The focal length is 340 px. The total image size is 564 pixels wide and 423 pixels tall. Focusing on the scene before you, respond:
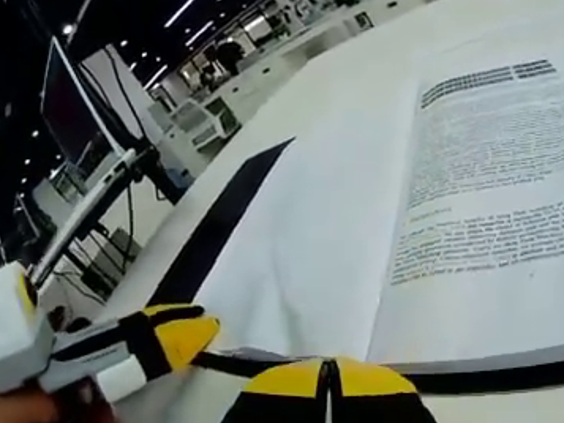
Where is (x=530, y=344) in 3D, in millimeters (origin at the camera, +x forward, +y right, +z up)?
(82, 81, -45)

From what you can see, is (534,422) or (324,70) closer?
(534,422)

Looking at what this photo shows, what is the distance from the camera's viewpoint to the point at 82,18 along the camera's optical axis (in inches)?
115.64

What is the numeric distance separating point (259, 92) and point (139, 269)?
244.4cm

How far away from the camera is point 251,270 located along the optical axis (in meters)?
0.250

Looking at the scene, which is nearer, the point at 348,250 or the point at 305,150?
the point at 348,250

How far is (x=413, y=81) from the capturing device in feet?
1.170

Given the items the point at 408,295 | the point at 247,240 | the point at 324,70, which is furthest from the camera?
the point at 324,70

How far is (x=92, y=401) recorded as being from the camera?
0.165 meters

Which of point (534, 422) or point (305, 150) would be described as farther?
point (305, 150)

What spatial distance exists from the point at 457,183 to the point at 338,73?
538 mm

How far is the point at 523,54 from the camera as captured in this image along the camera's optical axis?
0.225m

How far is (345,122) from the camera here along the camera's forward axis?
1.195 feet

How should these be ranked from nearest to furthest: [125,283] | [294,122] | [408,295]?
[408,295], [125,283], [294,122]

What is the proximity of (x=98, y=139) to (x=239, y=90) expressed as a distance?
7.999 ft

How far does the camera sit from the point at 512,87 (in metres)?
0.196

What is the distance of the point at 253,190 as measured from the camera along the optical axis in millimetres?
396

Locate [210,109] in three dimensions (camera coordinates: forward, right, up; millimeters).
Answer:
(3196, -727, 1015)

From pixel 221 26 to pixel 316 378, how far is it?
633.5 cm

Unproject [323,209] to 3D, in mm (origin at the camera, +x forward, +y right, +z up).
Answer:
(245, 30, 2)

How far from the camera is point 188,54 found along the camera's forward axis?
5322mm

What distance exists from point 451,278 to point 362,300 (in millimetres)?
44

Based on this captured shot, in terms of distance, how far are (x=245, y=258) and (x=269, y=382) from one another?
186mm
